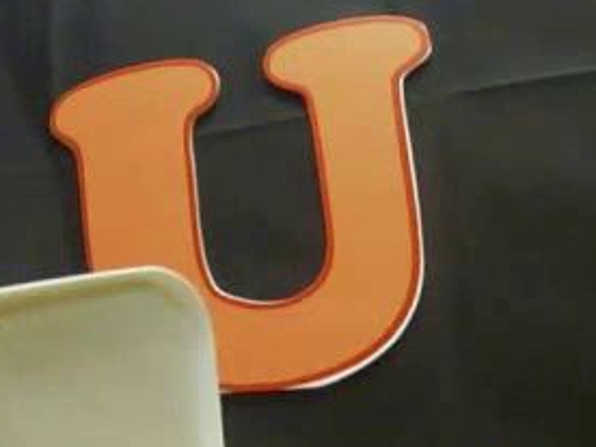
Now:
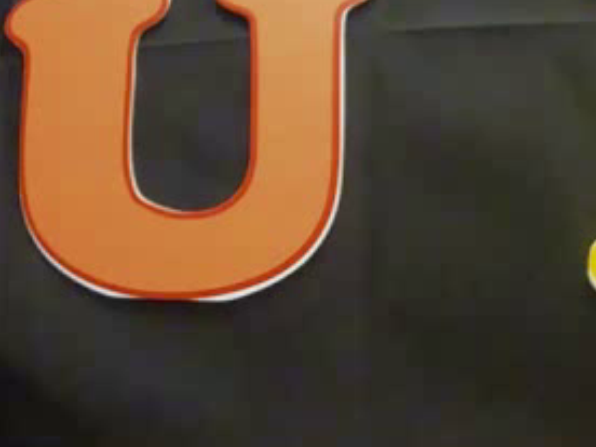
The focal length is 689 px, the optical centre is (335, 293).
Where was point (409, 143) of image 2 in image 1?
[487, 207]
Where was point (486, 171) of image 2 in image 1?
[569, 227]
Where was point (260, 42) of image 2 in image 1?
[319, 119]
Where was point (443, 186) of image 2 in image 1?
[528, 247]
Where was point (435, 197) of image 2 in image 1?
[521, 259]
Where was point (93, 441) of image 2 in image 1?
out of view
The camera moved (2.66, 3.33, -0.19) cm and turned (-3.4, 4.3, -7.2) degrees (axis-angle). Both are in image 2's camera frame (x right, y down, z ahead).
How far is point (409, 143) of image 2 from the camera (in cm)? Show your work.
In image 1: (487, 207)
Lens distortion: too large to triangulate
Estimated depth ≈ 44.2 cm
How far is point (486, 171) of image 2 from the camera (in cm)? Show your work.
In image 1: (569, 227)
Lens distortion: too large to triangulate
Estimated depth ≈ 43.3 cm
